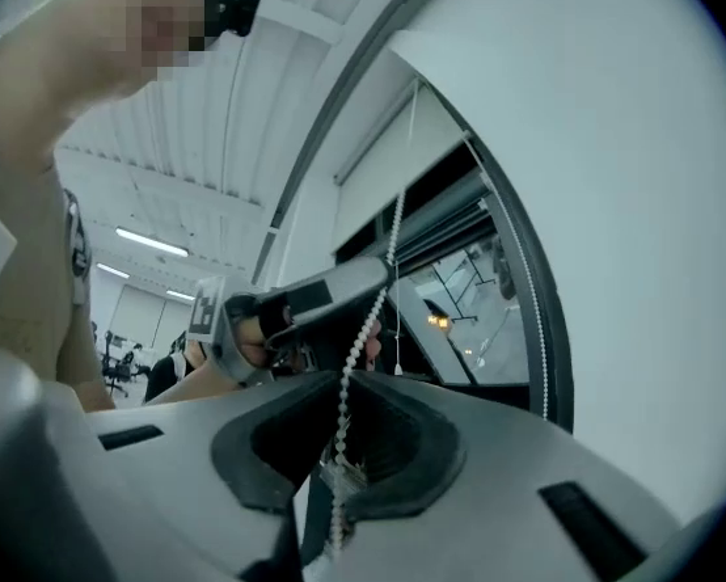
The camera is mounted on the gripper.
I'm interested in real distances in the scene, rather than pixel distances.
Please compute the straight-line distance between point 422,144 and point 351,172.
60.0 cm

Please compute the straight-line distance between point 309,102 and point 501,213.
111.4 cm

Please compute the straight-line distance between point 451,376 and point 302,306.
132.7 cm

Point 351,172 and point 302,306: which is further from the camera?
point 351,172

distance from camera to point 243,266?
312.1 cm

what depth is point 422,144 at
56.9 cm

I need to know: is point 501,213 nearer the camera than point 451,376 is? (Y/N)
Y

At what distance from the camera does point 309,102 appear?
78.4 cm

